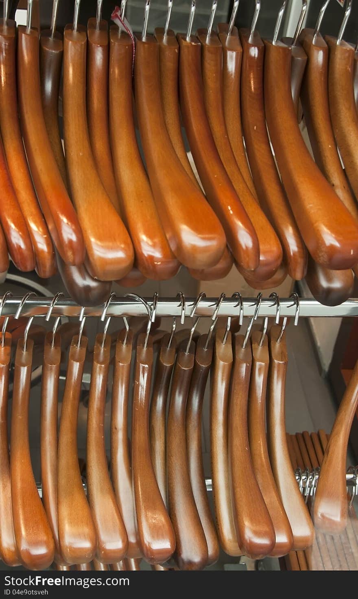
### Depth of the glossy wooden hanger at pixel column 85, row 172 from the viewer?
Approximately 22.9 in.

